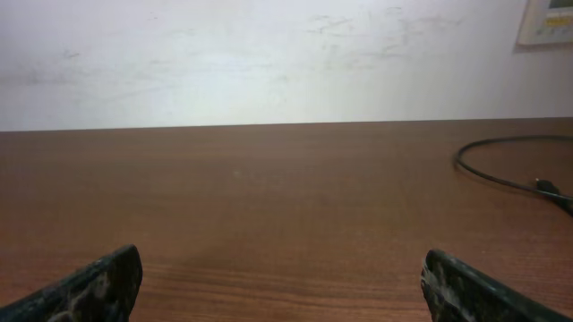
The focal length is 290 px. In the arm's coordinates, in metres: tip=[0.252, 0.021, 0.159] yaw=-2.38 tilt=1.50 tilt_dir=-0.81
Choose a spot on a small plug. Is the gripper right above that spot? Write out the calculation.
Small plug: pixel (546, 186)
Spot straight below the gripper: below the picture
Error right in the picture ≈ 0.331 m
Error up in the picture ≈ 0.250 m
Picture right, in the arm's axes = (cos(yaw), sin(yaw)) = (cos(-2.38), sin(-2.38)) = (-0.724, -0.690)
Picture up, in the arm's axes = (-sin(yaw), cos(yaw)) = (0.690, -0.724)
Move = error right × picture right + error up × picture up = 0.331 × (-0.724, -0.690) + 0.250 × (0.690, -0.724) = (-0.067, -0.409) m
New position = tip + move = (0.252, 0.021) + (-0.067, -0.409) = (0.185, -0.388) m
Distance to move = √((-0.067)² + (-0.409)²) = 0.414 m
Lined up (within 0.02 m)? 0.414 ≥ 0.02, so no
